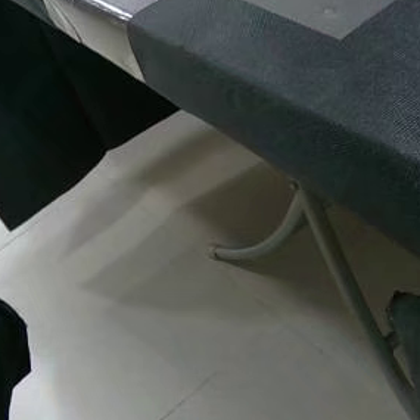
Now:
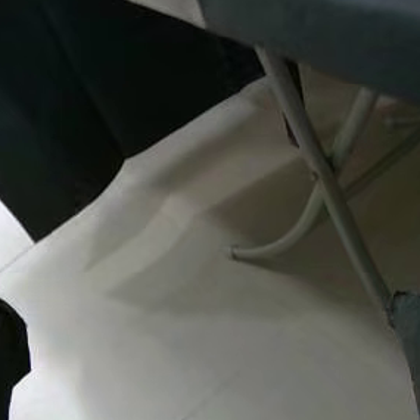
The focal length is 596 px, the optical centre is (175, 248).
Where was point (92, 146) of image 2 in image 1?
[74, 142]
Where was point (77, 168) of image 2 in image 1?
[59, 164]
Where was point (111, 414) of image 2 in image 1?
[88, 412]
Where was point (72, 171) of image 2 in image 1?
[54, 167]
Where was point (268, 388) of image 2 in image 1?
[245, 390]
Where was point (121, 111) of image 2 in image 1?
[104, 107]
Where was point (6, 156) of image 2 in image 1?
out of view
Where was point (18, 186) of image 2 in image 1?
out of view
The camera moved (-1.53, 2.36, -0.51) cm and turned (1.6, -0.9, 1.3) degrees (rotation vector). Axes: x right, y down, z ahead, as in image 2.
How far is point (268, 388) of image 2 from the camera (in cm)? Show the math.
Same point in image 1: (245, 390)
Lens distortion: small
Without the rotation = (245, 390) rotated by (-1.6, 0.9, -1.3) degrees = (258, 406)
Parallax in y = 406 - 388 = 18 px
Pixels from centre = 406 - 248 = 158 px
Depth = (focal length * move down - pixels from centre * move ahead) / parallax = (596 * 2.36 - 158 * (-0.51)) / 18 = (1406.56 - (-80.58)) / 18 = 1487.14 / 18 = 82.6 cm
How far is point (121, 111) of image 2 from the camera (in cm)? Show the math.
Same point in image 1: (104, 107)
Lens distortion: small
Without the rotation = (104, 107) rotated by (-1.6, 0.9, -1.3) degrees = (111, 126)
Parallax in y = 126 - 111 = 15 px
Pixels from centre = 126 - 248 = -122 px
Depth = (focal length * move down - pixels from centre * move ahead) / parallax = (596 * 2.36 - (-122) * (-0.51)) / 15 = (1406.56 - 62.22) / 15 = 1344.34 / 15 = 89.6 cm
